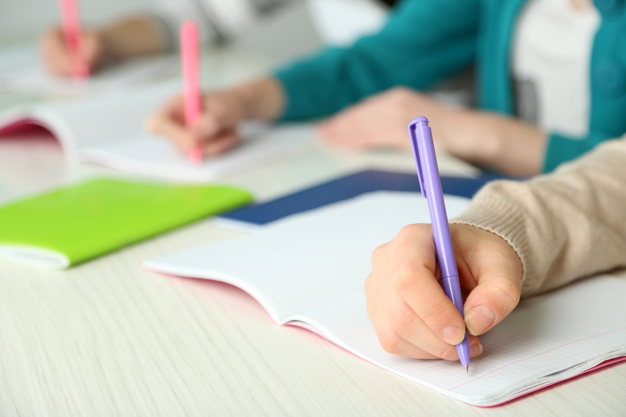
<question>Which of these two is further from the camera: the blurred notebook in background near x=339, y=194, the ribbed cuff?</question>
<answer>blurred notebook in background</answer>
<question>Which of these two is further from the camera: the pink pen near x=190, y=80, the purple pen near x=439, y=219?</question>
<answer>pink pen</answer>
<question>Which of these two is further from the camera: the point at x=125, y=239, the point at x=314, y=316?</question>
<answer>point at x=125, y=239</answer>
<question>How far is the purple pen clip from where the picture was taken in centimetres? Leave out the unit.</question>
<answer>46.1</answer>
